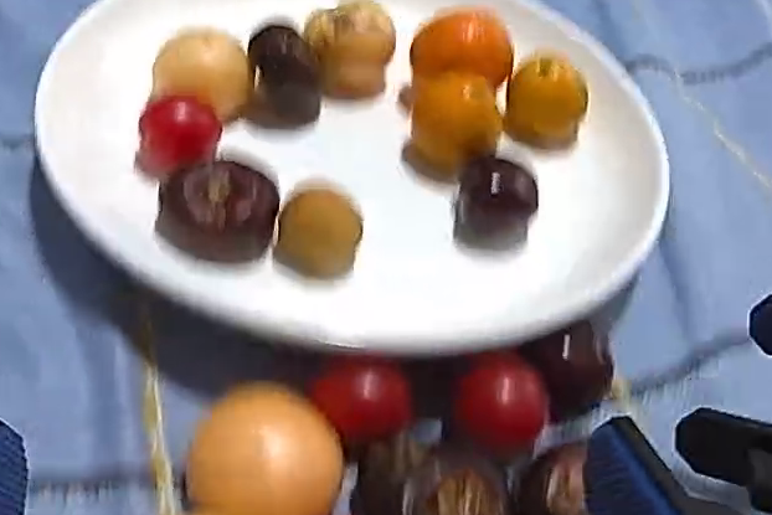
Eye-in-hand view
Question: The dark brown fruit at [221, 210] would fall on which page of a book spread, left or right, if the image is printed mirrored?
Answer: right

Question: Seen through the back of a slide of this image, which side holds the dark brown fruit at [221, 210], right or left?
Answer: right

